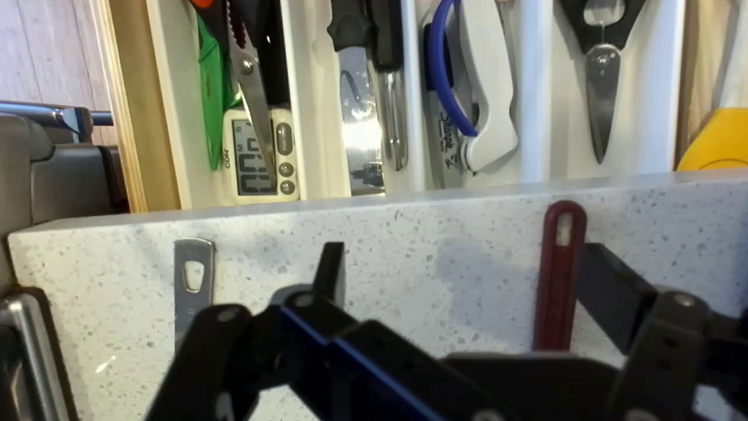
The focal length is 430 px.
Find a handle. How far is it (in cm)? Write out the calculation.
Location: (349, 30)
Edges: (328, 25), (372, 25)
Size in the image = 372 - 328 = 44 px
Real size ≈ 3.4 cm
Distance = focal length * real size / size in the image = 430 * 3.4 / 44 = 33.2 cm
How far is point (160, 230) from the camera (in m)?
0.228
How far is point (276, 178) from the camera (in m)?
0.363
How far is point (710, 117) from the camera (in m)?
0.314
